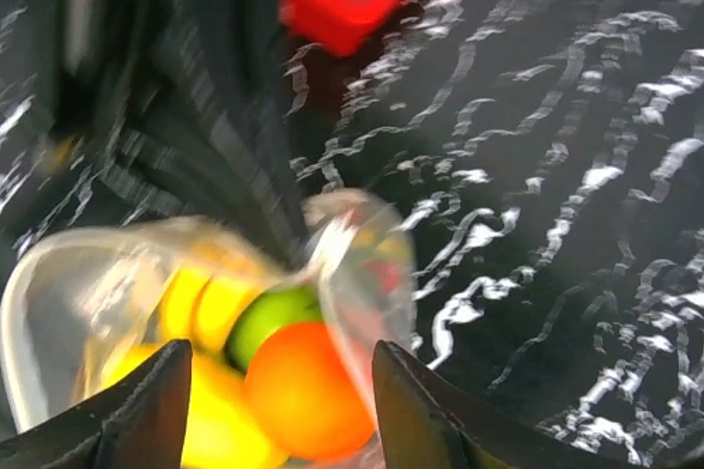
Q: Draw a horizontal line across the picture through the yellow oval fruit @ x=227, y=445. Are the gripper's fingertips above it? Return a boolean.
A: True
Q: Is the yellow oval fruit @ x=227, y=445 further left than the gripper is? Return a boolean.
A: True
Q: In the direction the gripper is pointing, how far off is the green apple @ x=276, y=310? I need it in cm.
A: 11.5 cm
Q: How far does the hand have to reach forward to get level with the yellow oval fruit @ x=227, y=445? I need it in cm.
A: 4.5 cm
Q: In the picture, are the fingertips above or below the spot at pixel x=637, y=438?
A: Above
